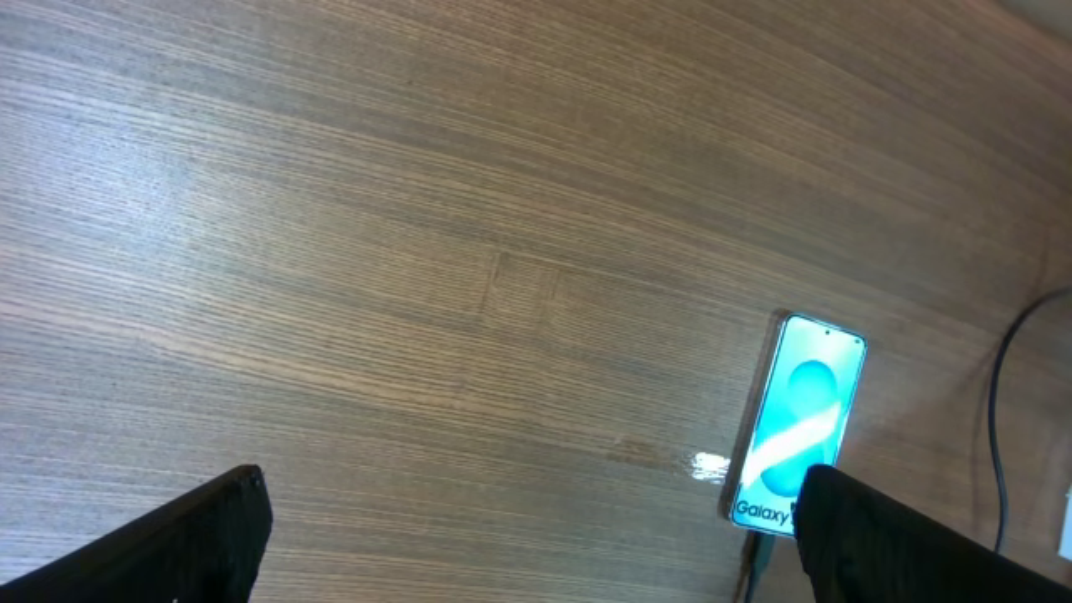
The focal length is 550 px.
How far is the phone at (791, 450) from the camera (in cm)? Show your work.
True size ~ 14.6 cm
Edges: (768, 531), (828, 323)
Apparent size = sqrt((828 - 768)**2 + (531 - 323)**2) = 216 px
Distance from the camera = focal length * true size / apparent size = 550 * 14.6 / 216 = 37.2 cm
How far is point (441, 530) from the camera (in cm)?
31.3
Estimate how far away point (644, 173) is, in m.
0.336
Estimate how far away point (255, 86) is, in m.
0.280
